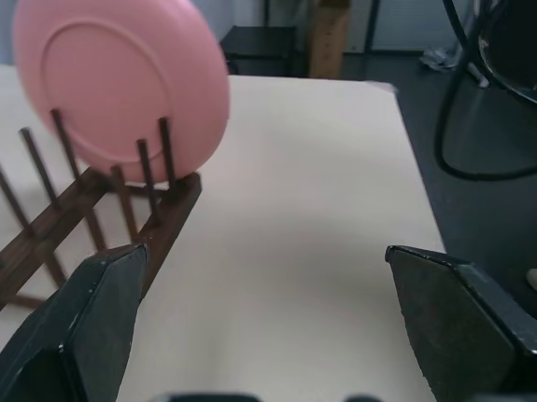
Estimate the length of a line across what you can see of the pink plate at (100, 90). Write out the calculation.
Actual size ≈ 17.1 cm
Edges: (25, 90), (228, 90)
Apparent size = 228 - 25 = 203 px
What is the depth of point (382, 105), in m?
0.508
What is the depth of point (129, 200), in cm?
25.2
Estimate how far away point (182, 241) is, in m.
0.315
